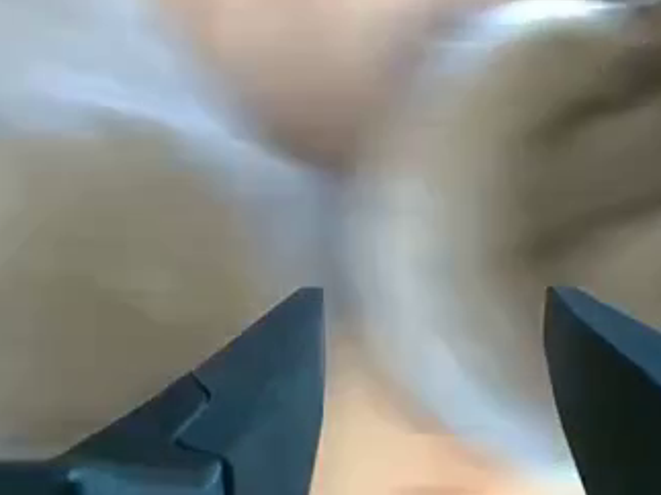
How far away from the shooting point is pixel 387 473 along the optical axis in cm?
33.2

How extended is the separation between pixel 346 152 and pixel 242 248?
6.2 cm

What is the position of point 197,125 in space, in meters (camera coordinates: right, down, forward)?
(-0.054, -0.050, 0.279)

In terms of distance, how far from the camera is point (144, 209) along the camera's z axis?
11.01 inches

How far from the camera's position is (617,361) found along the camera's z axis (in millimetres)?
80

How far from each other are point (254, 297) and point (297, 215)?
0.040 meters

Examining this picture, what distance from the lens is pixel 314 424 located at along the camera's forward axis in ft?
0.305

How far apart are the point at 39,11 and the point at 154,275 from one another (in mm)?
111

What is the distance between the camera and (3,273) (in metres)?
0.270

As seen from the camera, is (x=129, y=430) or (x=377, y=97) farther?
(x=377, y=97)

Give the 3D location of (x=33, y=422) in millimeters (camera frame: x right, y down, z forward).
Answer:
(-119, 70, 283)

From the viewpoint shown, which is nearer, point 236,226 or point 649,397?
point 649,397

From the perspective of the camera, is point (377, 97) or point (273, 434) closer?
point (273, 434)

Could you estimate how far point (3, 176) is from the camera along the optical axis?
264mm

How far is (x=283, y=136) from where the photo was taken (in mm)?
289

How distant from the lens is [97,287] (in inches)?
11.03

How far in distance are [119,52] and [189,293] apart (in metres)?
0.102

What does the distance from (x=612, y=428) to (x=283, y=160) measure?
22.4 centimetres

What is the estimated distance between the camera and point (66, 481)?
0.036 m

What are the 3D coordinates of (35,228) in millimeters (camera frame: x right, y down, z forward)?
(-114, -8, 270)

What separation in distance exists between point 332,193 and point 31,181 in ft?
0.395
